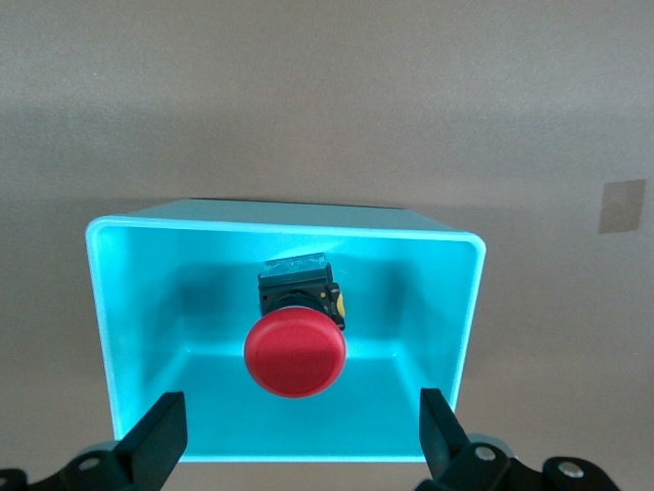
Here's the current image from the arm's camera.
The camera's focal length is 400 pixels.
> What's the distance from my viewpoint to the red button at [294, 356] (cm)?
Close to 14.8 cm.
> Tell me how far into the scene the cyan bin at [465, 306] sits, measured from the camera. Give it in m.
About 0.156 m from the camera.
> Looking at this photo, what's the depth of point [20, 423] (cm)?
24.4 cm.
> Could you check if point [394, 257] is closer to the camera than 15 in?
Yep
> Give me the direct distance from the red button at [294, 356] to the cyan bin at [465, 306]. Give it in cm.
Approximately 6.9 cm.
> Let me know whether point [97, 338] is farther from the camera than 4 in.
Yep
